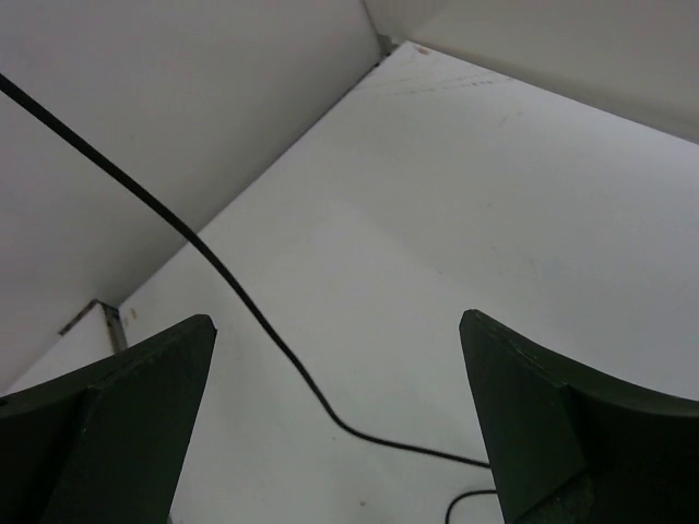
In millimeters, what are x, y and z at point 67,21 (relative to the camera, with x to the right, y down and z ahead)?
(-381, -327, 571)

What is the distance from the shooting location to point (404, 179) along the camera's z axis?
0.593 meters

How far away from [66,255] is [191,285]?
9.42 inches

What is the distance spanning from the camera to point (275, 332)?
564mm

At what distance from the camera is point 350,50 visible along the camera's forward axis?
2.706 feet

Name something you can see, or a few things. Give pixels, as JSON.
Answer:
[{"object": "cable", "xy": [250, 305]}]

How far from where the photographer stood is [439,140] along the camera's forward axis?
23.59 inches

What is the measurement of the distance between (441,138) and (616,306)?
0.320 m

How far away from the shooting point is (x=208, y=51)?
27.06 inches

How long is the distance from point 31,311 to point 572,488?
90.2 centimetres

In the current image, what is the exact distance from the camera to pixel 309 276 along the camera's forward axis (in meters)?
0.583

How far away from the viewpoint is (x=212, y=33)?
0.677m

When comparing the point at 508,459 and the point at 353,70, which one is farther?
the point at 353,70

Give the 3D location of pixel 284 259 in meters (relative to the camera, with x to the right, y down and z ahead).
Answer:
(-0.097, -0.008, 0.623)

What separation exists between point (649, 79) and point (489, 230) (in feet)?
0.723

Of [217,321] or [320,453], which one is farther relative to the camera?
[217,321]

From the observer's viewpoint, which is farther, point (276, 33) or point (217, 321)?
point (276, 33)

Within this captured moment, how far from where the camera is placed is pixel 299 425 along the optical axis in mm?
480
